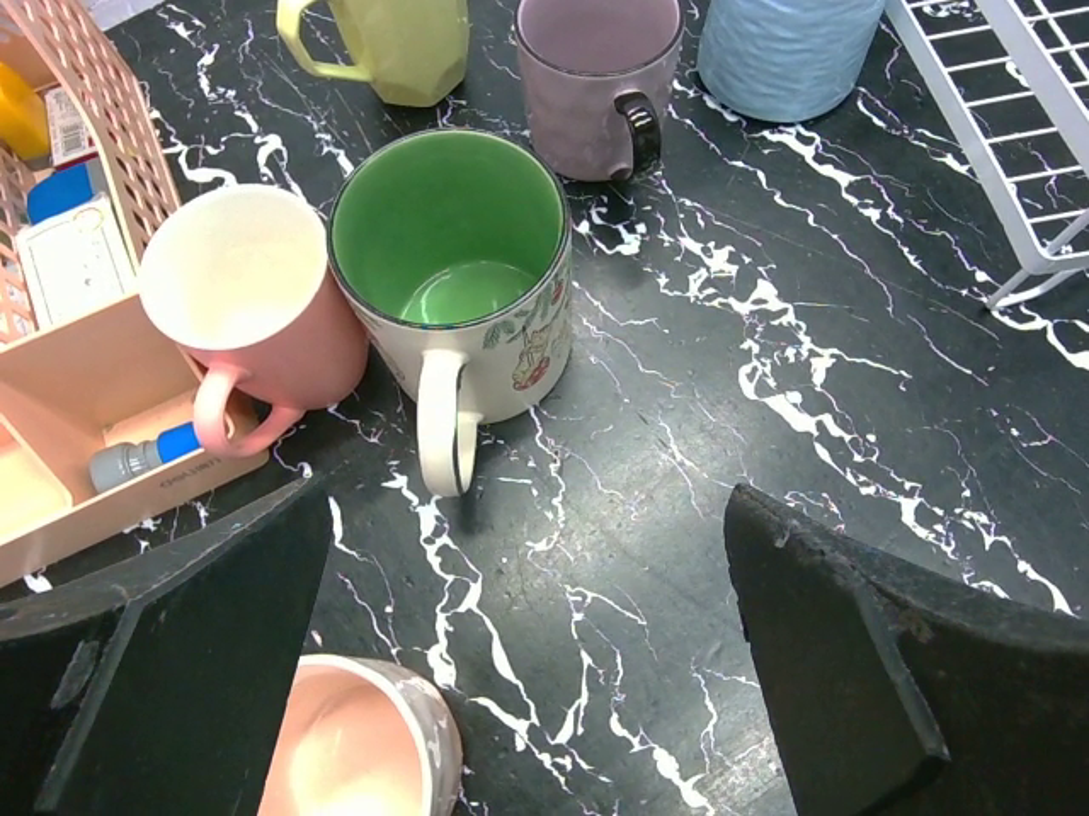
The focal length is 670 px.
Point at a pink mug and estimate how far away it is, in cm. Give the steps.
Pixel: (235, 284)
Opposite edges: (204, 196), (297, 419)
Apparent size = √((297 - 204)² + (419 - 196)²) = 242 px
Real size ≈ 11.4 cm
Depth = focal length · real size / apparent size = 670 · 11.4 / 242 = 31.6 cm
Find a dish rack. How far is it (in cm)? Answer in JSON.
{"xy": [977, 72], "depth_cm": 42.4}
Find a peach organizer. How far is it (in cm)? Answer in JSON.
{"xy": [99, 381], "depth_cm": 33.3}
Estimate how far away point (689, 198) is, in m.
0.40
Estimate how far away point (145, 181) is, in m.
0.38
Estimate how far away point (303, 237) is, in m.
0.29
